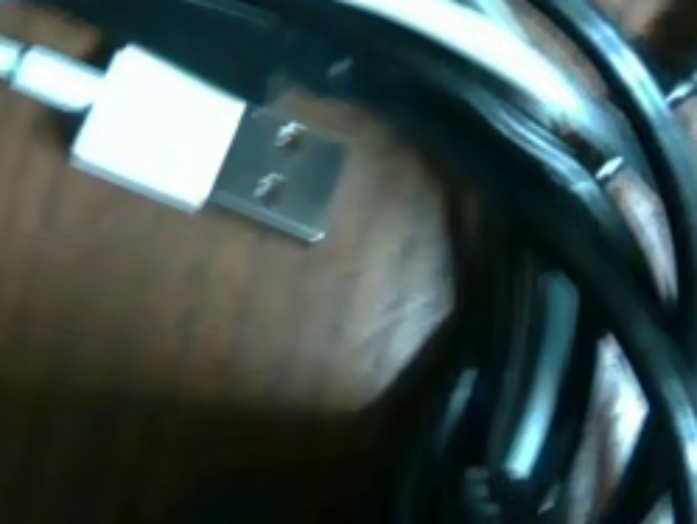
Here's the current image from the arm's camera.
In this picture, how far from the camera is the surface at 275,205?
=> I'd estimate 9.6 centimetres.
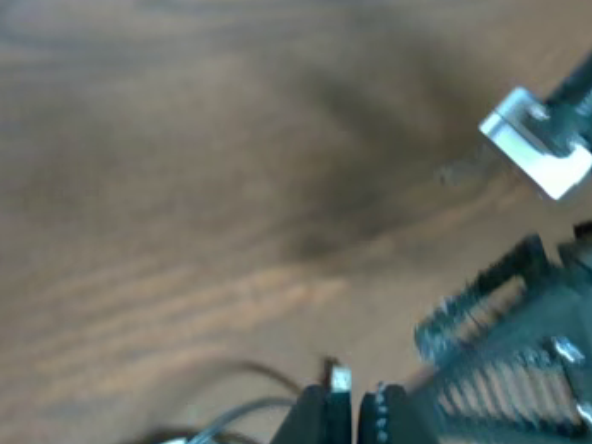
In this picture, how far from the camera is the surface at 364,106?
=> I'd estimate 43.9 centimetres.
